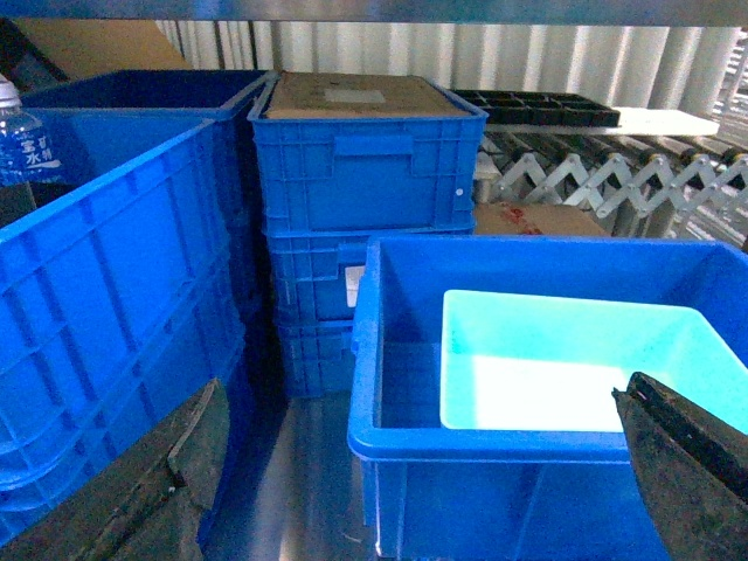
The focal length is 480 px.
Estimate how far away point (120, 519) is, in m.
0.065
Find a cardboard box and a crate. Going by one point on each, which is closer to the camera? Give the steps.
Cardboard box: pixel (302, 96), depth ≈ 75.2 cm
Crate: pixel (333, 174), depth ≈ 64.9 cm
Compare the depths: 64.9 < 75.2
Answer: crate
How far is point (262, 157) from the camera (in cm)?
62.3
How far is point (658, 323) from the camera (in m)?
0.604
